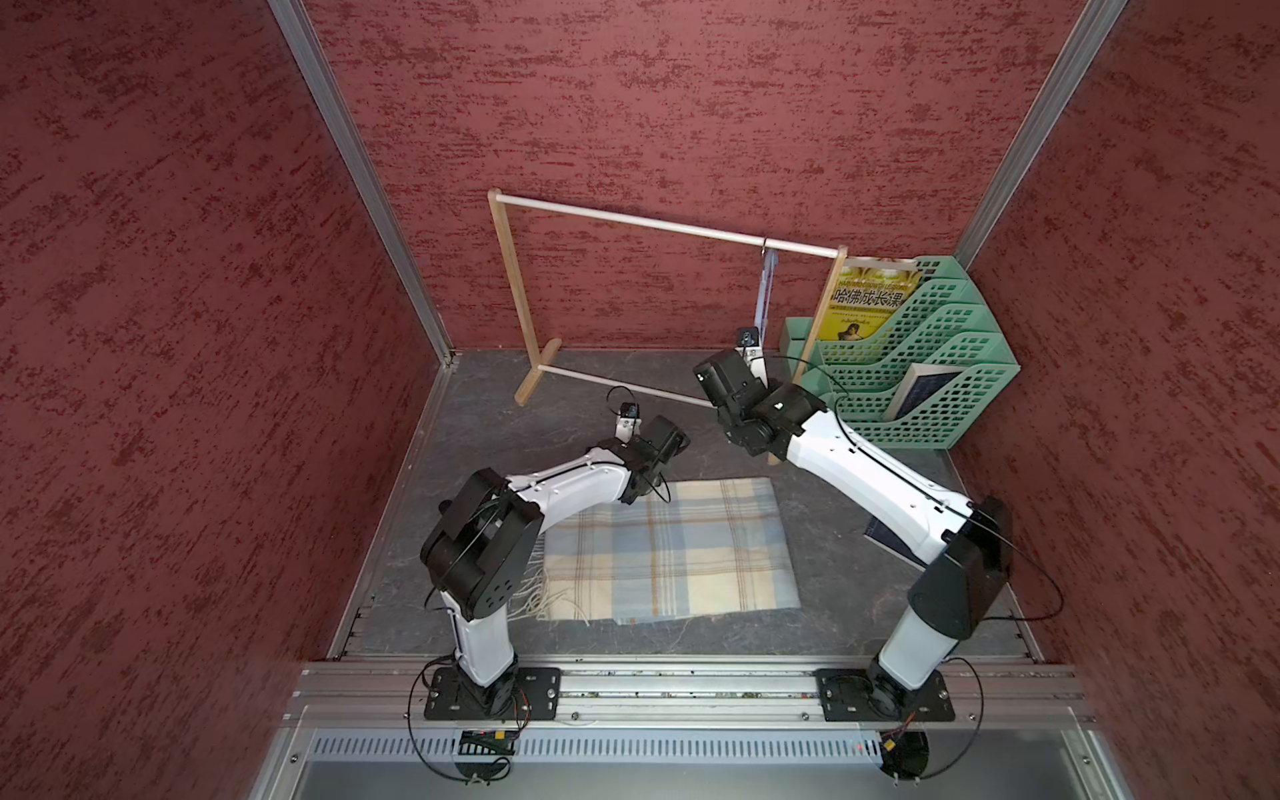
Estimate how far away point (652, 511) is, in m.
0.939
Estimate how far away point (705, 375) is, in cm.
62.6
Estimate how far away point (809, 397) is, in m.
0.573
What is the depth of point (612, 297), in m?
1.144
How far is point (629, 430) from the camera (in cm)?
84.1
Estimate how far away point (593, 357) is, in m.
1.229
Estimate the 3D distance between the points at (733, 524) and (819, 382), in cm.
41.6
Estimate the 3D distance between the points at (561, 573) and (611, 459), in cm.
32.2
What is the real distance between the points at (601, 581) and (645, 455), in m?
0.275
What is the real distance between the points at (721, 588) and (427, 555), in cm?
52.3
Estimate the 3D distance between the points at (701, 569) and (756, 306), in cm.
47.0
